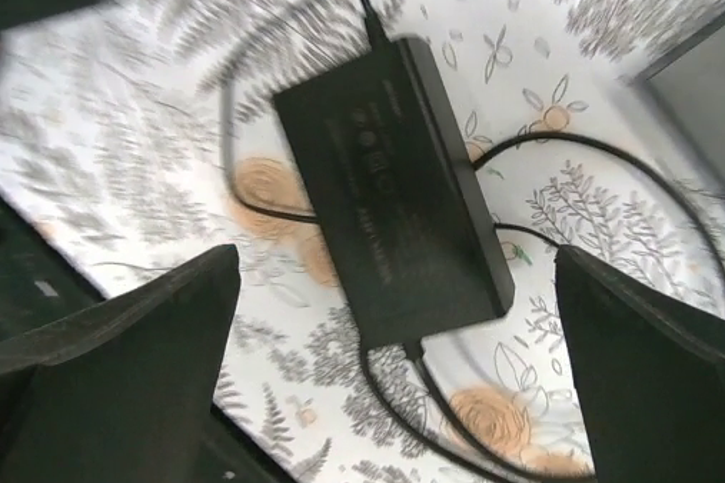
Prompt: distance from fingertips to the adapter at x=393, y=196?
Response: 5.3cm

